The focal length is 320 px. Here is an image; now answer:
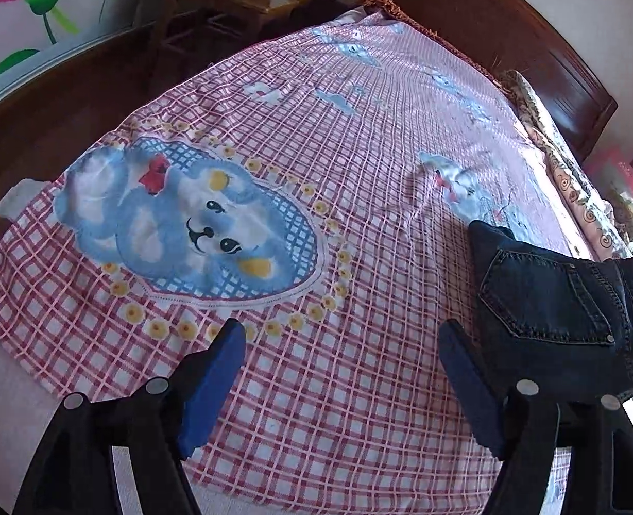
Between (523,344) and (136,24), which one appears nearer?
(523,344)

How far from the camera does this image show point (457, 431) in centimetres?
18.8

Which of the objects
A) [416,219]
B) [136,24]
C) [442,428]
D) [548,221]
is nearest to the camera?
[442,428]

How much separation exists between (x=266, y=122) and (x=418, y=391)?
264 mm

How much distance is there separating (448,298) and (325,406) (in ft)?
0.51

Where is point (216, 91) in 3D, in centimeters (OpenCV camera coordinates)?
(-10.1, -16.0, 27.0)

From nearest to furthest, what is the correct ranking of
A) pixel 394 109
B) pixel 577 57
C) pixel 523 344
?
pixel 523 344 → pixel 394 109 → pixel 577 57

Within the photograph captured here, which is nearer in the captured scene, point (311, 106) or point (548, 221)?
point (311, 106)

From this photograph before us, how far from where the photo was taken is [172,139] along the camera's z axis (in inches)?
8.46

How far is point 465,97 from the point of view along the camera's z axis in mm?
831

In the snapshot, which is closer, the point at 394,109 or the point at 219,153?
the point at 219,153

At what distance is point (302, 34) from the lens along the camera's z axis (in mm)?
498

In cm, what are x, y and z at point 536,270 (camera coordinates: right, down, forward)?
(22.3, 1.6, 26.8)

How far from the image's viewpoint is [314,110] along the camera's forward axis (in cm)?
33.6

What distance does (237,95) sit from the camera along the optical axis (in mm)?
289

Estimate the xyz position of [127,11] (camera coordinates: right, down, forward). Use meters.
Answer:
(-0.802, -0.979, 0.821)

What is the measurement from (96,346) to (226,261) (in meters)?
0.09

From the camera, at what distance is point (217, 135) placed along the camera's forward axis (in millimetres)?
239

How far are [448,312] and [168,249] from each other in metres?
0.22

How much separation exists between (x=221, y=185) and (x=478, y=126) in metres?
0.76

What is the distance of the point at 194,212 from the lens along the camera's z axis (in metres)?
0.19

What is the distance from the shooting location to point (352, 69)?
497 millimetres

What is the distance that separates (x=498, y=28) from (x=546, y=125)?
0.74 meters
